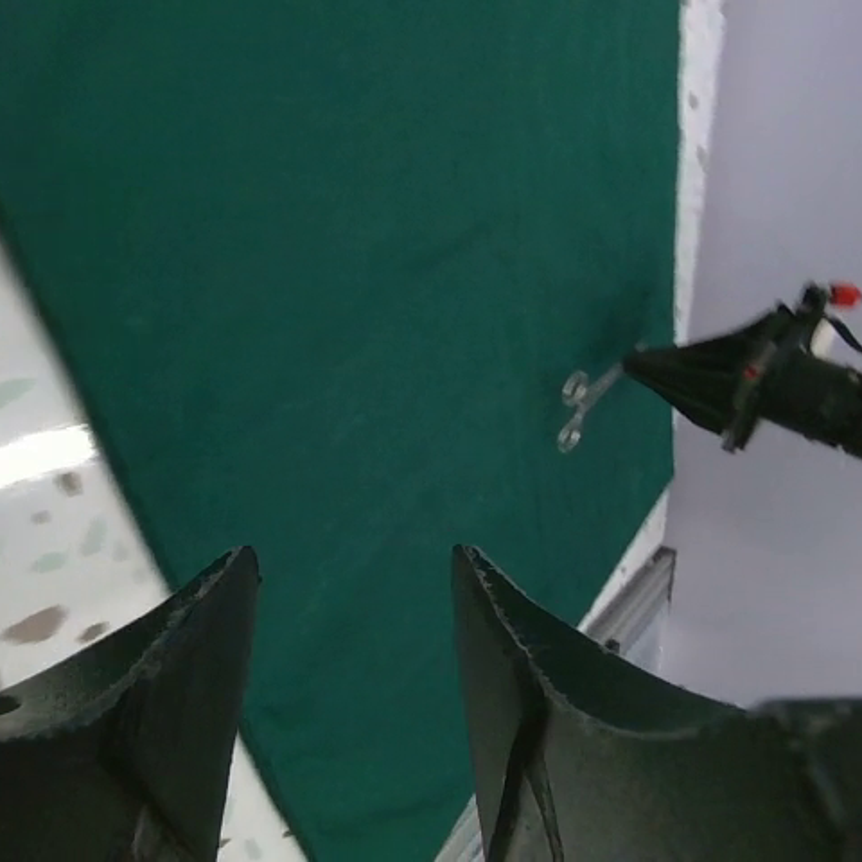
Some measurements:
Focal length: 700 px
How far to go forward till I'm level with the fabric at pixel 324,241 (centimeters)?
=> about 18.4 cm
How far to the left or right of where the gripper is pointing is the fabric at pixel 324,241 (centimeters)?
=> 2.1 cm to the left
